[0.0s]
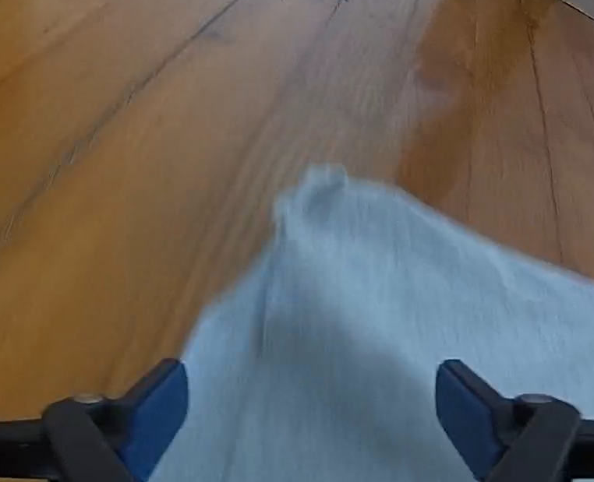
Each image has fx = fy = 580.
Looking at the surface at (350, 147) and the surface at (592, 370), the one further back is the surface at (350, 147).
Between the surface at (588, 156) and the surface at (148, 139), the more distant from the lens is the surface at (588, 156).
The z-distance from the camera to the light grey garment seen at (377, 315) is 0.234m.
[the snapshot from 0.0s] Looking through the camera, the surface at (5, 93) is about 0.253m away.
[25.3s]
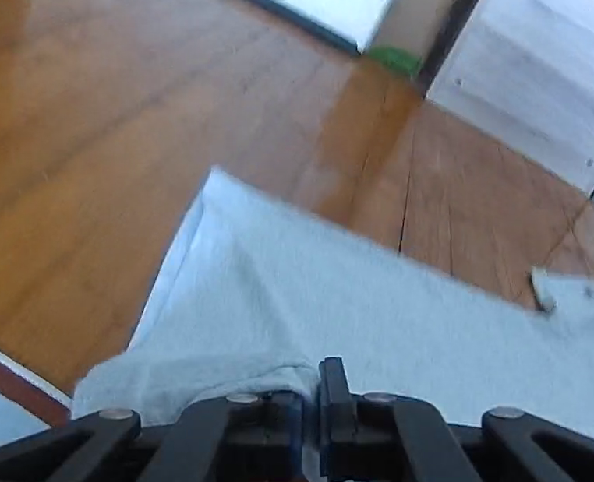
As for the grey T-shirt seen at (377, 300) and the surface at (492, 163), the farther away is the surface at (492, 163).
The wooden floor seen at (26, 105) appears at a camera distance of 0.522m.
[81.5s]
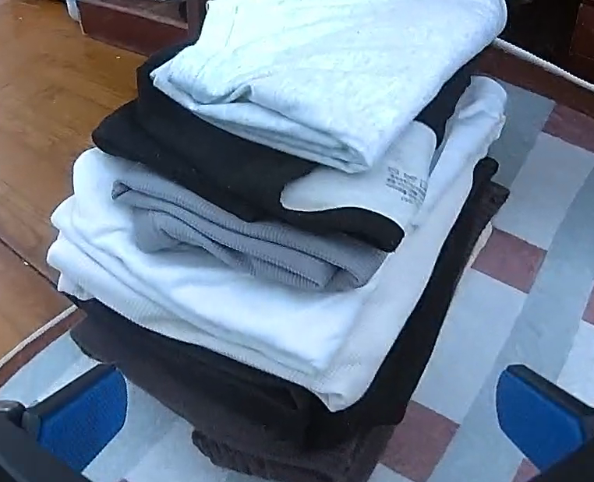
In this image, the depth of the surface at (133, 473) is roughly 0.452m.
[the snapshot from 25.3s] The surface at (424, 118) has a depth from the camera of 1.020m.
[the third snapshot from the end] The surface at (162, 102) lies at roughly 0.285m from the camera.
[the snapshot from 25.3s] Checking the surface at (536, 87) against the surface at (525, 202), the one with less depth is the surface at (525, 202).
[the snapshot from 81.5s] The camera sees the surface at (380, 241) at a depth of 0.338m.
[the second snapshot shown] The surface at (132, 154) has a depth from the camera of 0.539m.
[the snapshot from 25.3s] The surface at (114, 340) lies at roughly 0.362m from the camera.
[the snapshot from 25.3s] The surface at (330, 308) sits 0.478m from the camera.
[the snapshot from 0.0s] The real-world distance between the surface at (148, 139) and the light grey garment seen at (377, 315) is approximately 0.131m.
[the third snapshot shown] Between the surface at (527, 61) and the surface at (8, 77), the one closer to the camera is the surface at (527, 61).
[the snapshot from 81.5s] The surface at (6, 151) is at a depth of 0.792m.
